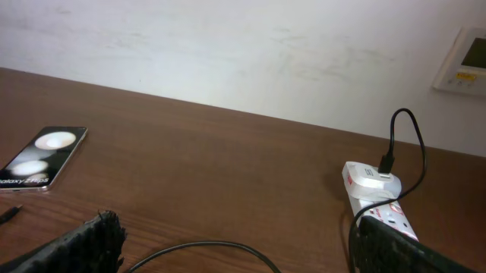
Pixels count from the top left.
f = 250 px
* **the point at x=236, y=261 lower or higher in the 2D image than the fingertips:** lower
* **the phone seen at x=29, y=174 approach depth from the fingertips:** 21 centimeters
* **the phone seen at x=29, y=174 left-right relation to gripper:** left
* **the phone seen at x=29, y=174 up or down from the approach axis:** down
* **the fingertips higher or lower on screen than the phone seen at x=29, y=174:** lower
